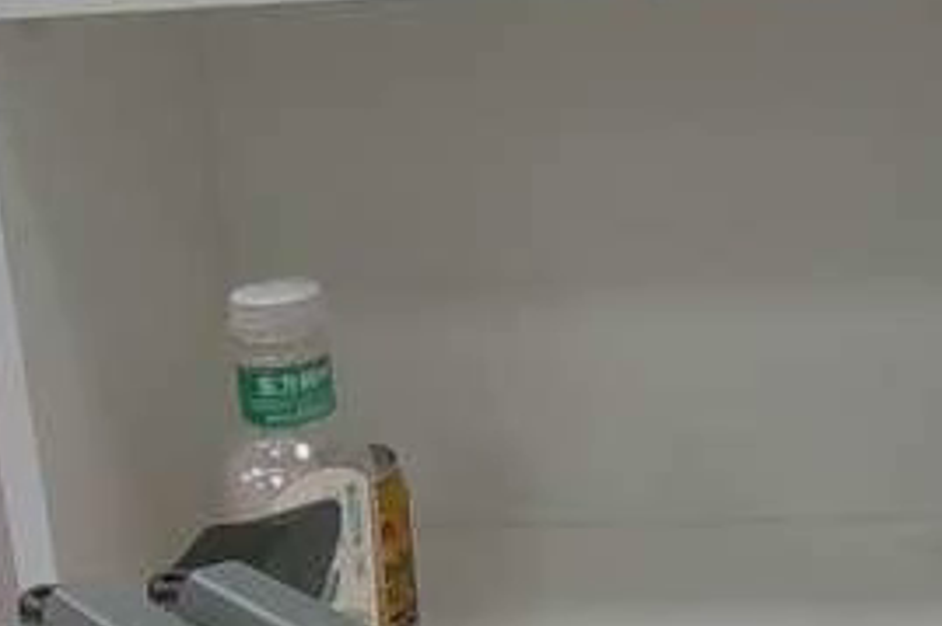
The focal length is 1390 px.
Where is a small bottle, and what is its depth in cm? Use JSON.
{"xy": [281, 347], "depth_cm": 55.2}
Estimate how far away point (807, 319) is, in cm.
74.2
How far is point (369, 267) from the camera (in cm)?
75.5
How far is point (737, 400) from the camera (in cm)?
75.4
